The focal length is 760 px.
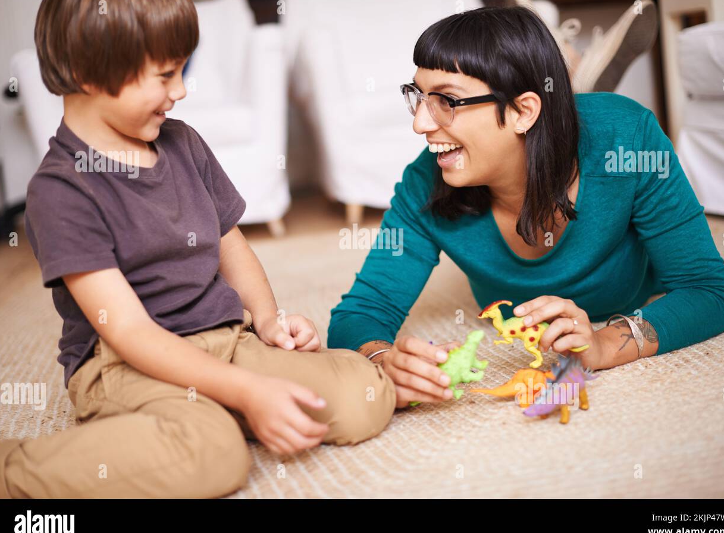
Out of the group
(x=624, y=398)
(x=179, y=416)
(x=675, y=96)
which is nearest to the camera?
(x=179, y=416)

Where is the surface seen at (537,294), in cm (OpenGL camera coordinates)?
(30, -5, -128)

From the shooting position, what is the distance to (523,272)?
1.27m

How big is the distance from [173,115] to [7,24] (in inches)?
55.9

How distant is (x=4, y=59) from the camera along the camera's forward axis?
336 cm

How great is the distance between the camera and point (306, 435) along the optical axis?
2.74 feet

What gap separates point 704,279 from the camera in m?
1.17

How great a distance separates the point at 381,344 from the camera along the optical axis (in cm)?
113

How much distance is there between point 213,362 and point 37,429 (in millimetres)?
406

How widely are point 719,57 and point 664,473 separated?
1518mm

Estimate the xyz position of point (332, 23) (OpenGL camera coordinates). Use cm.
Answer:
(-10, 86, -271)

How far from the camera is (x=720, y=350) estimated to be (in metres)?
1.15

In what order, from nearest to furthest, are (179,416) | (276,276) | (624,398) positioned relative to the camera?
(179,416)
(624,398)
(276,276)

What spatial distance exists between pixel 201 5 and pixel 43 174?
7.21 feet

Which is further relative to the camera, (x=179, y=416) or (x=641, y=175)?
(x=641, y=175)

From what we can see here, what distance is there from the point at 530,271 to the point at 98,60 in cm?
74

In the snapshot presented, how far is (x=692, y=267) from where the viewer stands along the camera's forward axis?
1.17 metres

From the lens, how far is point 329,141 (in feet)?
8.28

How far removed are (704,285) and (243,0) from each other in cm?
230

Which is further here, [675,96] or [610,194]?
[675,96]

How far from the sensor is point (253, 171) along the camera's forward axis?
2.47 meters

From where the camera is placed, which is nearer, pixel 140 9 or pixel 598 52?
pixel 140 9

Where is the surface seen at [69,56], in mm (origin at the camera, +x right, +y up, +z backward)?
(-336, 241, -877)
